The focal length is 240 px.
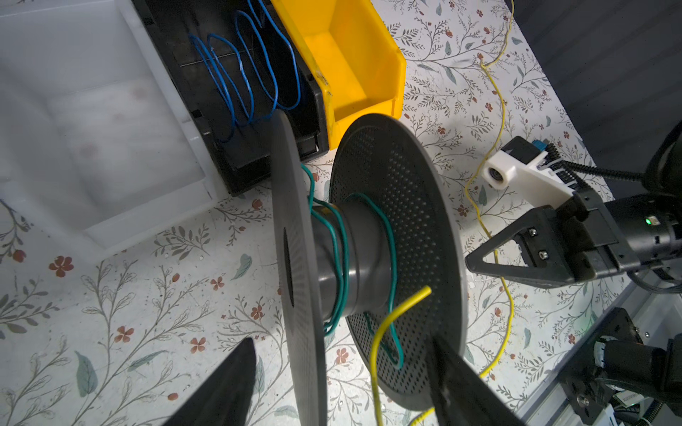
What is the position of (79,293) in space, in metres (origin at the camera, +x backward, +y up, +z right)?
(-0.214, -0.067, -0.234)

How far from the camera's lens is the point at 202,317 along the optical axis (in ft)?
0.777

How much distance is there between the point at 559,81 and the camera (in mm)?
553

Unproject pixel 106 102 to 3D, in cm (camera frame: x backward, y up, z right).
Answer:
(-25.2, 11.0, -24.8)

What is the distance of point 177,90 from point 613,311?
693 mm

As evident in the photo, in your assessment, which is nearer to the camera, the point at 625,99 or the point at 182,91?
the point at 182,91

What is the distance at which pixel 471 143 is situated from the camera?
40.1 centimetres

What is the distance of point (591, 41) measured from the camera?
48.8 centimetres

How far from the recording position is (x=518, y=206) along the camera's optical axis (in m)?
0.401

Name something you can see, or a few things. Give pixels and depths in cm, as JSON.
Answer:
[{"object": "white tray", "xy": [92, 110], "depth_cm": 24.6}, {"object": "spool", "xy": [399, 228], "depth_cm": 14.7}]

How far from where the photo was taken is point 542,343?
1.159 feet

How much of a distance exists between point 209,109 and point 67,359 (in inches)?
10.04

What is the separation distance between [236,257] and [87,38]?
0.733 ft

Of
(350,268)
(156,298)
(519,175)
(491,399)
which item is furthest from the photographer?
(519,175)

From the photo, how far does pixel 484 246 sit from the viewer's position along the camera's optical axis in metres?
0.243

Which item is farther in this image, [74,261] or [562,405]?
[562,405]

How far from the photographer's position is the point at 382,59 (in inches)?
12.06

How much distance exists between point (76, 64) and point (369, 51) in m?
0.307
